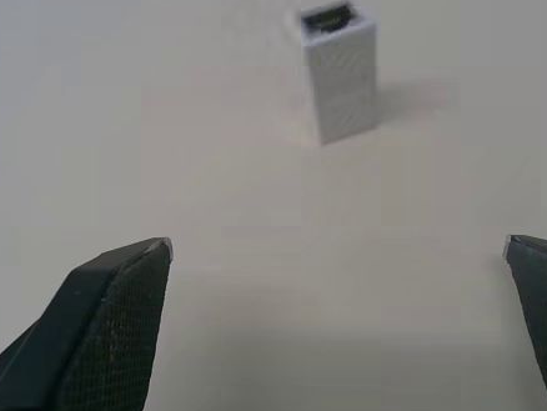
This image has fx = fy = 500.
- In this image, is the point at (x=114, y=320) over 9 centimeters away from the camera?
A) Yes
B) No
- B)
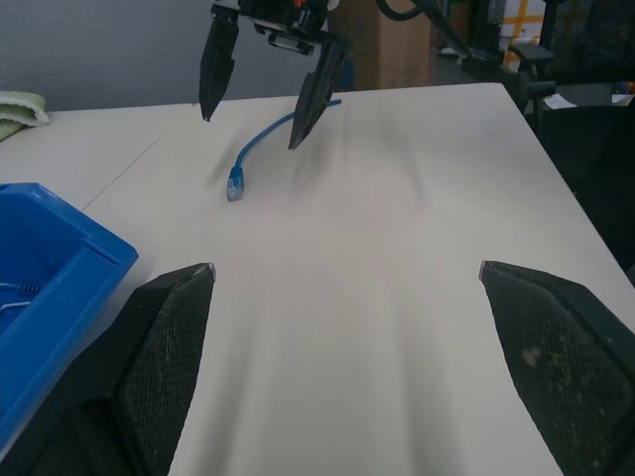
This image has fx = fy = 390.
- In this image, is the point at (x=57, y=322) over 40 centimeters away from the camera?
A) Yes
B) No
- B)
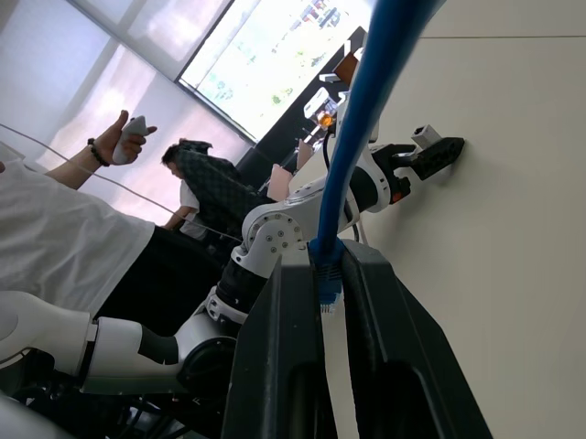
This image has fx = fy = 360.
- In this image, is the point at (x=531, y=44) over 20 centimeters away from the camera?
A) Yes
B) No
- A)
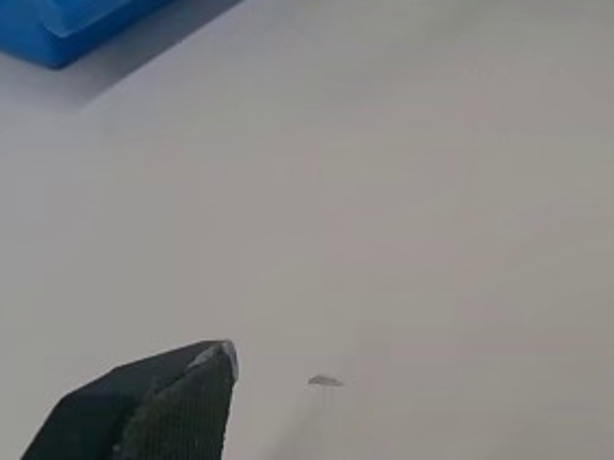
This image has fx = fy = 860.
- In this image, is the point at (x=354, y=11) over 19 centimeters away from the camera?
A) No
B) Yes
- B)
